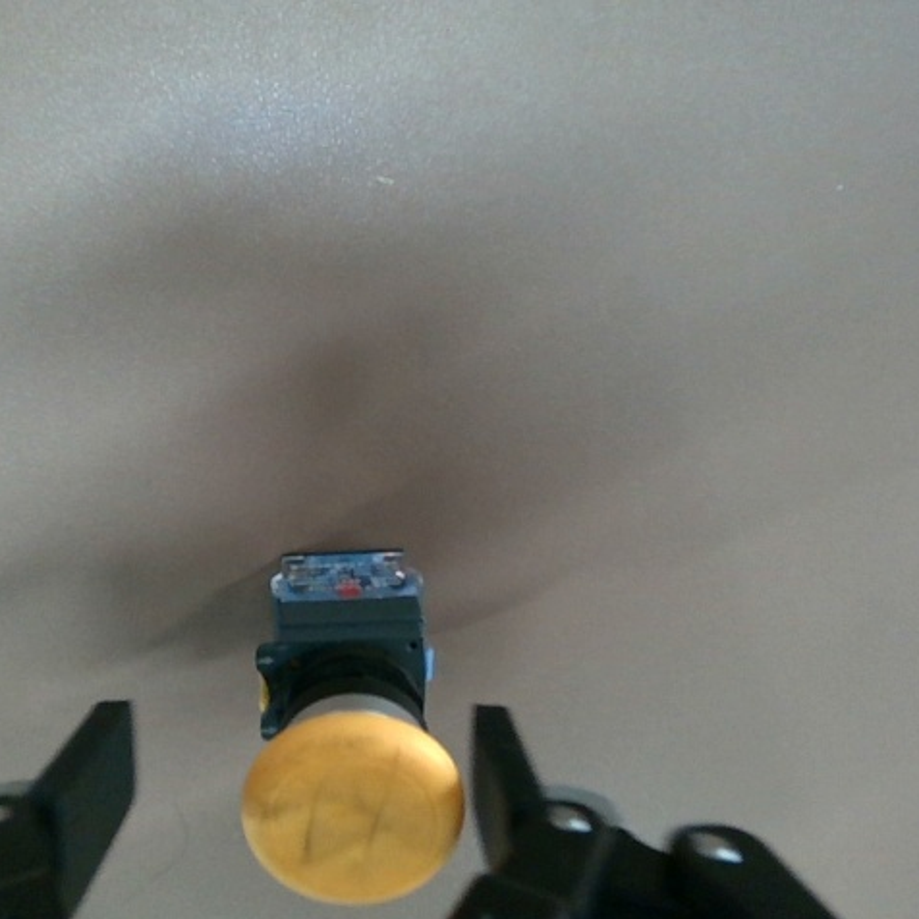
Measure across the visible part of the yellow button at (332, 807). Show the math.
Actual size ≈ 3.7 cm
Endpoints: (242, 807), (462, 807)
Size in pixels = 462 − 242 = 220 px
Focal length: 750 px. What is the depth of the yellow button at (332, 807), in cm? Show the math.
Depth = focal length × actual size ÷ size in pixels = 750 × 3.7 ÷ 220 = 12.6 cm
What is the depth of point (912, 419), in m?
0.196
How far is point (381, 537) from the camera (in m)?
0.194
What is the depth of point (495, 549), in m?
0.198
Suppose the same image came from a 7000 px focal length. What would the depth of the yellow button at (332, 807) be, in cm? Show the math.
Depth = focal length × actual size ÷ size in pixels = 7000 × 3.7 ÷ 220 = 117.7 cm
